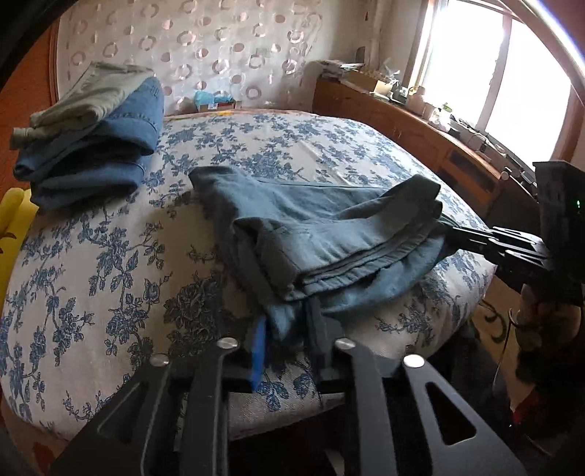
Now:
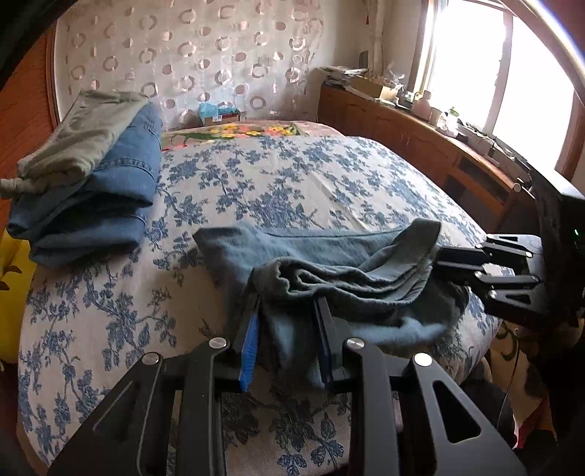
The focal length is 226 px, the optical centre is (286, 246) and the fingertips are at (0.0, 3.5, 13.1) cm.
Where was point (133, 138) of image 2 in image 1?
[140, 99]
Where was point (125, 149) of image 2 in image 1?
[133, 106]
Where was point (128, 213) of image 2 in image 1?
[130, 160]
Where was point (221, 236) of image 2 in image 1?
[214, 172]
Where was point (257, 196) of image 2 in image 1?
[249, 155]
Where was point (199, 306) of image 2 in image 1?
[188, 234]
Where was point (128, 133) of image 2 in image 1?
[136, 95]
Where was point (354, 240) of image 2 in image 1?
[337, 189]
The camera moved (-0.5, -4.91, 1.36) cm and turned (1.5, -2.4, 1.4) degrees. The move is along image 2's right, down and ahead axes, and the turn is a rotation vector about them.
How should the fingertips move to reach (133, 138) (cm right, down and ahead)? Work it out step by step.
Match in image 1: (140, 99)
Lens distortion: too large to triangulate
Estimated depth ≈ 17.9 cm
Right of the camera ≈ -16.3 cm
Down from the camera ≈ -11.4 cm
From the fingertips = (right, down, depth) − fingertips = (-16.3, -11.4, 17.9) − (0.0, 3.5, 13.1) = (-16.3, -14.9, 4.8) cm
Would the fingertips close on that exact spot? no
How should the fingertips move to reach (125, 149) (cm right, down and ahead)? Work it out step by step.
Match in image 1: (133, 106)
Lens distortion: too large to triangulate
Estimated depth ≈ 16.7 cm
Right of the camera ≈ -16.1 cm
Down from the camera ≈ -9.6 cm
From the fingertips = (right, down, depth) − fingertips = (-16.1, -9.6, 16.7) − (0.0, 3.5, 13.1) = (-16.1, -13.1, 3.6) cm
Would the fingertips close on that exact spot? no
